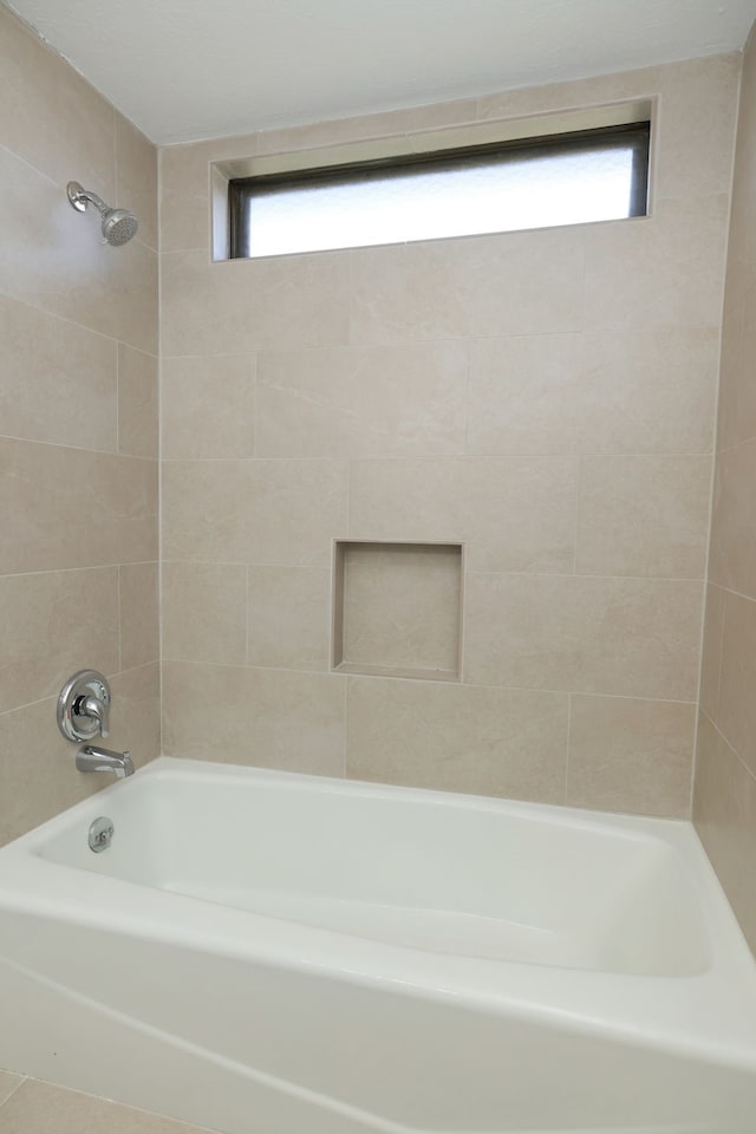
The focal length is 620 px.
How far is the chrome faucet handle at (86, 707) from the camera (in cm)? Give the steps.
Edges: (83, 670), (83, 743)
Real size ≈ 20.3 cm
Apparent size = 743 - 670 = 73 px
Depth = focal length · real size / apparent size = 620 · 20.3 / 73 = 172.4 cm
